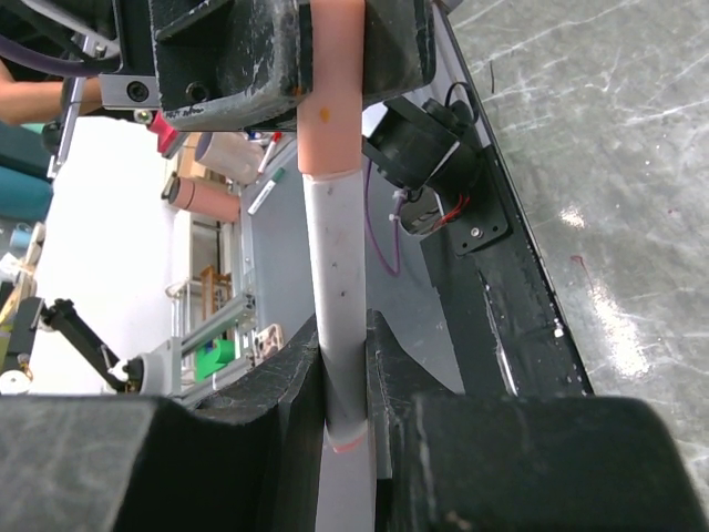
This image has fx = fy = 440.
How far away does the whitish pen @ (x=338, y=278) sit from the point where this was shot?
10.2 cm
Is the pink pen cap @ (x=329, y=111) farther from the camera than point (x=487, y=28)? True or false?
false
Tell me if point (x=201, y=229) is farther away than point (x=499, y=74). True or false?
true
